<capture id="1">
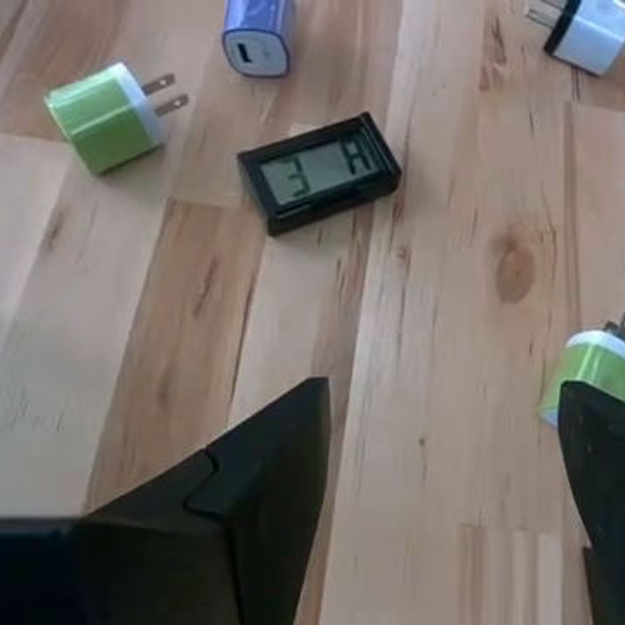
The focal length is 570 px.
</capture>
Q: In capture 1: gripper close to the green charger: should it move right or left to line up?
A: left
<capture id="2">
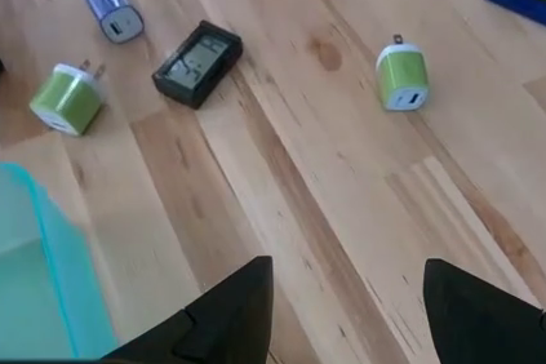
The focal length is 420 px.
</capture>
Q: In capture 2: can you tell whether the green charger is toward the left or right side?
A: right
